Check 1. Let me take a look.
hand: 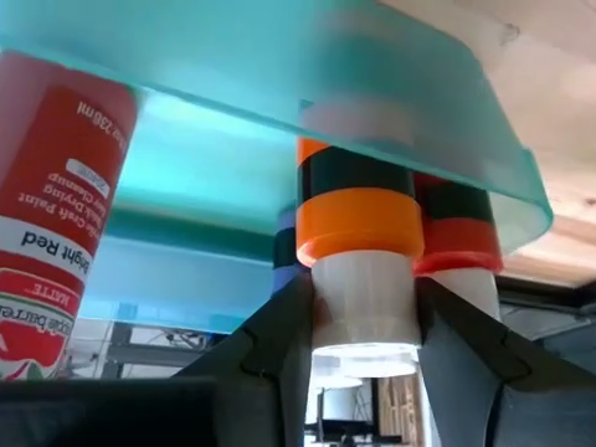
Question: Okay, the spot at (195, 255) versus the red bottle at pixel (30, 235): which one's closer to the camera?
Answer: the red bottle at pixel (30, 235)

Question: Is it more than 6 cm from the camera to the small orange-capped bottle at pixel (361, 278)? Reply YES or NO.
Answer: YES

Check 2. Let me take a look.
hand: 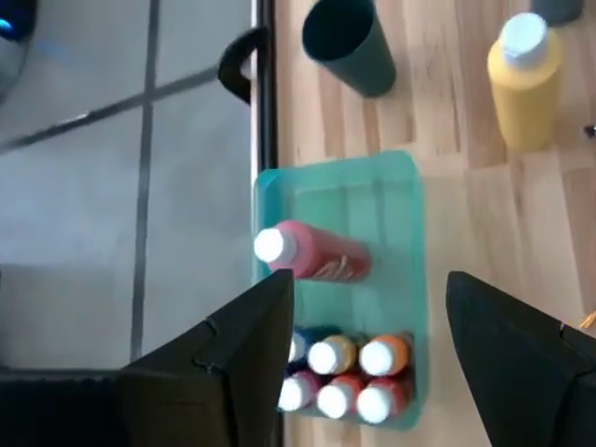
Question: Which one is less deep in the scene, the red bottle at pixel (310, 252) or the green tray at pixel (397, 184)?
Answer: the red bottle

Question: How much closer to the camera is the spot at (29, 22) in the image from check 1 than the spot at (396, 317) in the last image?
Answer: 34.3 cm

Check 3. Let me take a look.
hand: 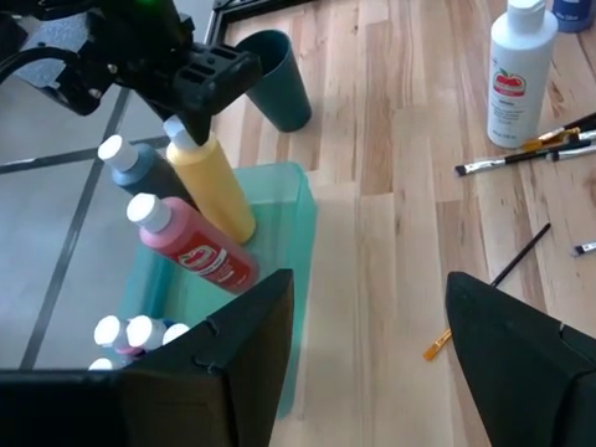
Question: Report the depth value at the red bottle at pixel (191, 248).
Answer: roughly 35.7 cm

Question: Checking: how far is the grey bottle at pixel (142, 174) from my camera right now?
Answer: roughly 39.7 cm

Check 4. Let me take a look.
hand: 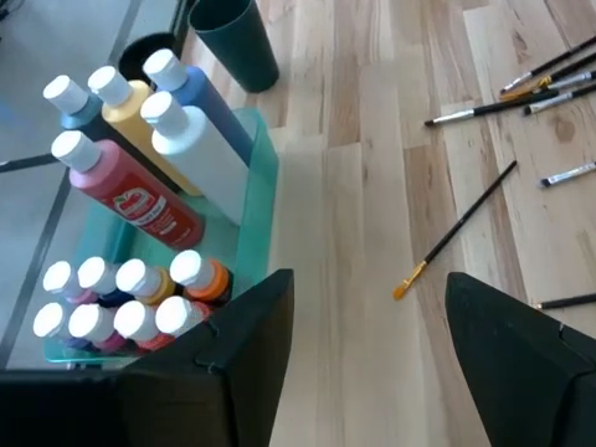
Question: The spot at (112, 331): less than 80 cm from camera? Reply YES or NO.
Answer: YES

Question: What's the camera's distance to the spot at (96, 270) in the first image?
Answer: roughly 23.2 cm

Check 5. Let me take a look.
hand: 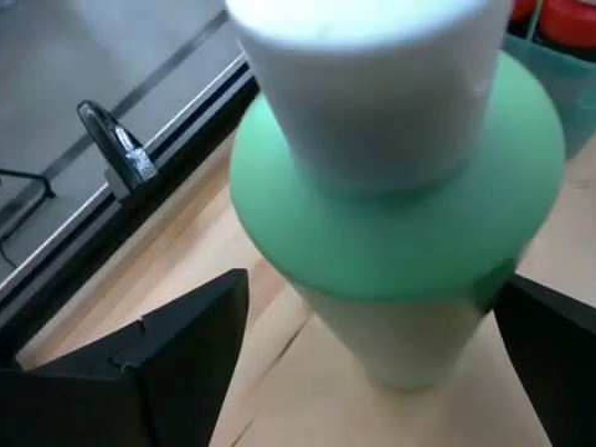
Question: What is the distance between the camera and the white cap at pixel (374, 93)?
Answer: roughly 4.3 cm

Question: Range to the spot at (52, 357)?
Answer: roughly 21.2 cm

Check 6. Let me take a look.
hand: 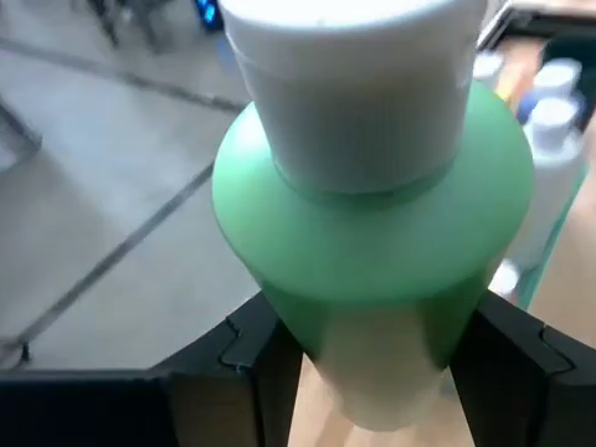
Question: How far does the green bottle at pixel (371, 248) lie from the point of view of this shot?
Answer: roughly 4.8 cm

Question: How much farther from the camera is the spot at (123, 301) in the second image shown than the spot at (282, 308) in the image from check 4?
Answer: 183.1 cm

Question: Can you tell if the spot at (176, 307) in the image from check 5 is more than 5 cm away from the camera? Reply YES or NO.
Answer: YES

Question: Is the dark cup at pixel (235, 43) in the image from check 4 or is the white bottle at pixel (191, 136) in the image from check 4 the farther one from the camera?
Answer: the dark cup

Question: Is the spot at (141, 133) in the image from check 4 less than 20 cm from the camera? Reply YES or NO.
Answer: NO

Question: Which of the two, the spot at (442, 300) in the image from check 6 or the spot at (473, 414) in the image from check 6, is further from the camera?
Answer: the spot at (473, 414) in the image from check 6

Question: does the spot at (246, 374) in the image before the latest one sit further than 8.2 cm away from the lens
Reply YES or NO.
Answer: YES

